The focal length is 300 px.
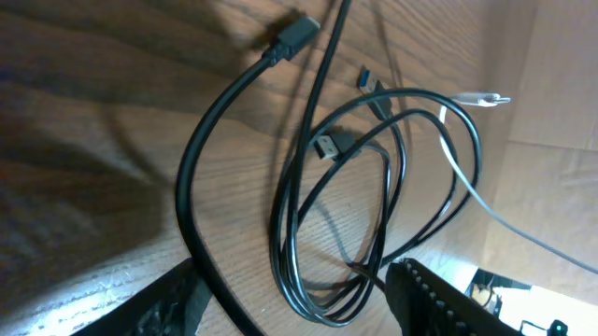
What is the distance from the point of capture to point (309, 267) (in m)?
0.180

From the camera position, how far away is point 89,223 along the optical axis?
85 mm

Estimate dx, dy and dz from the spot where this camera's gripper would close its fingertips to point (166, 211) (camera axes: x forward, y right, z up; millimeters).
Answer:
(8, -45, 19)

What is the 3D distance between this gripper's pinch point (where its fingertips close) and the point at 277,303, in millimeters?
79

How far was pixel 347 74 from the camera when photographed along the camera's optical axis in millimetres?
170

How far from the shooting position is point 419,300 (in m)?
0.080

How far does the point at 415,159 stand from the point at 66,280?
0.269m

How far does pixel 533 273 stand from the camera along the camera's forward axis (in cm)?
86.3

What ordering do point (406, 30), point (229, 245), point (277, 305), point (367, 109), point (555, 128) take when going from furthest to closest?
point (555, 128)
point (406, 30)
point (367, 109)
point (277, 305)
point (229, 245)

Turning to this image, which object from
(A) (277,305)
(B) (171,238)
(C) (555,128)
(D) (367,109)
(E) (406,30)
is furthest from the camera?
(C) (555,128)

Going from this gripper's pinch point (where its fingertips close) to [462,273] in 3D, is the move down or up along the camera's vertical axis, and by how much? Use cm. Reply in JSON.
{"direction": "down", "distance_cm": 20.0}

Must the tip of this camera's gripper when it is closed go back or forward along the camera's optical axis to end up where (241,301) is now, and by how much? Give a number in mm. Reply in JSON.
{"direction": "forward", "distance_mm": 45}

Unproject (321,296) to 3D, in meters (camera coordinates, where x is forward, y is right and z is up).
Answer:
(0.197, 0.013, -0.083)

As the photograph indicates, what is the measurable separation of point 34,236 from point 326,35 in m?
0.137

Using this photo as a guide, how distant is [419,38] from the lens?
238 millimetres

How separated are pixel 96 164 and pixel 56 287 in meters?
0.035

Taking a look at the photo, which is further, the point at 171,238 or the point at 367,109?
the point at 367,109

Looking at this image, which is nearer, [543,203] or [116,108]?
[116,108]

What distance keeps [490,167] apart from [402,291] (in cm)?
71.5

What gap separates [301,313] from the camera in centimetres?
17.3

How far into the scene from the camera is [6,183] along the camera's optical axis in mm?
70

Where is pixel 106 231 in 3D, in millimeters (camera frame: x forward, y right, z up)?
(89, -58, -19)

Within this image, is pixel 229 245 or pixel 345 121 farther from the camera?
pixel 345 121

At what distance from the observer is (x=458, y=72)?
13.34 inches

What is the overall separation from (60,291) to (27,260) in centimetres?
1.3

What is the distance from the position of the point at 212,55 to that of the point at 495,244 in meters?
1.047

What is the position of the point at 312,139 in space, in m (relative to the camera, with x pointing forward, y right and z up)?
(0.155, 0.006, 0.015)
